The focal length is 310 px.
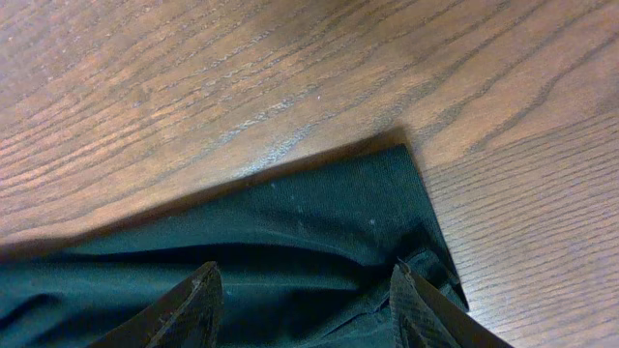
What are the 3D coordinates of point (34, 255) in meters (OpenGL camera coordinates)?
(-0.207, -0.063, -0.236)

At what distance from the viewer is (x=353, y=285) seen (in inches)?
7.94

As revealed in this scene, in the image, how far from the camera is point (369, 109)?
17.7 centimetres

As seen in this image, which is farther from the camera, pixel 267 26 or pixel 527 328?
pixel 527 328

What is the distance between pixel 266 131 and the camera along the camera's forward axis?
0.19 m

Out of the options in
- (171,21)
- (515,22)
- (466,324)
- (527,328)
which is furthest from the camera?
(527,328)

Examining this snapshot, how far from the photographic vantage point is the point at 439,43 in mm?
164

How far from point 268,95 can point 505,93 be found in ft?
0.42

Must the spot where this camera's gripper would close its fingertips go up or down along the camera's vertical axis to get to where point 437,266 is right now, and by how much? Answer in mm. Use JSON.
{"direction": "down", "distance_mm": 22}

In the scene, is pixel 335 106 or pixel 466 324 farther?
pixel 335 106

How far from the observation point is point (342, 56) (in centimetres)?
17.2

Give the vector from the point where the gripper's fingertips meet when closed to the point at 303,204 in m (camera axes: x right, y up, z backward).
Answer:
(-0.002, 0.015, -0.096)

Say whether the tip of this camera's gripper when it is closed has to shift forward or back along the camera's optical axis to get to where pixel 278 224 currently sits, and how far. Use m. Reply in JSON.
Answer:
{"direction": "forward", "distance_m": 0.103}

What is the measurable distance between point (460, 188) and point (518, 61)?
73mm

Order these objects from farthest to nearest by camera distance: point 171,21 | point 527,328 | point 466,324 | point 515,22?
1. point 527,328
2. point 171,21
3. point 515,22
4. point 466,324

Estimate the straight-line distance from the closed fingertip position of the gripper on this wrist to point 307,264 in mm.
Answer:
111

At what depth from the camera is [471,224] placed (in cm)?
18.7

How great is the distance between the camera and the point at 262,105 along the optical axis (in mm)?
184

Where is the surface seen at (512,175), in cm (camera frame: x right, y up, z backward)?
(11.6, -0.2, -17.6)

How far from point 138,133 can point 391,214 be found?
16.5cm

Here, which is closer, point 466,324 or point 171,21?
point 466,324

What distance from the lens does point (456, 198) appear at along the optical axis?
0.604 feet

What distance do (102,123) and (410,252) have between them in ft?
0.69

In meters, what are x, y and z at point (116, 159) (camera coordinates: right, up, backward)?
(-0.126, 0.008, -0.206)

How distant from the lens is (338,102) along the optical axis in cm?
17.9

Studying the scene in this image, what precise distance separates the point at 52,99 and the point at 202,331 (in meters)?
0.20

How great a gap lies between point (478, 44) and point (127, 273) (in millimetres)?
259
